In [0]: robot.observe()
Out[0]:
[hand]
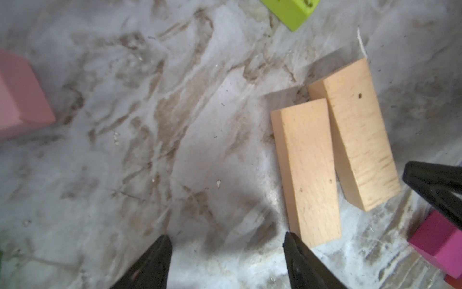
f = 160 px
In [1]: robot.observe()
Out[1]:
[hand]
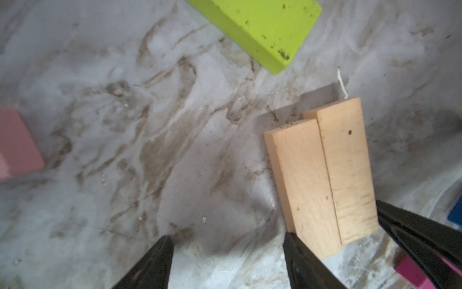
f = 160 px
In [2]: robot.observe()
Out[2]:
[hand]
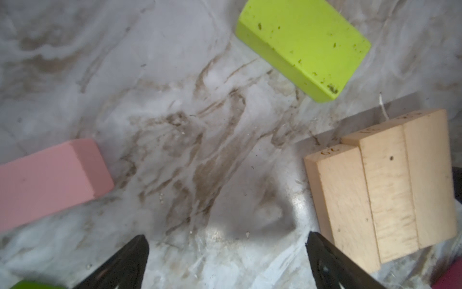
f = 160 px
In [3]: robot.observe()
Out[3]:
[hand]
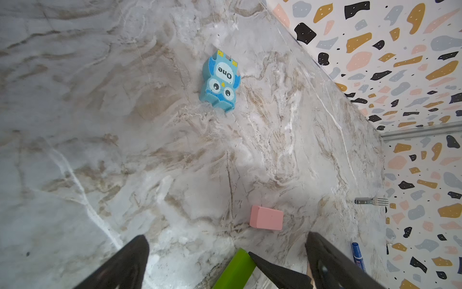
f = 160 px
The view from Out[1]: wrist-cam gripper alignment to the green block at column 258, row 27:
Right: 14 mm, up: 102 mm
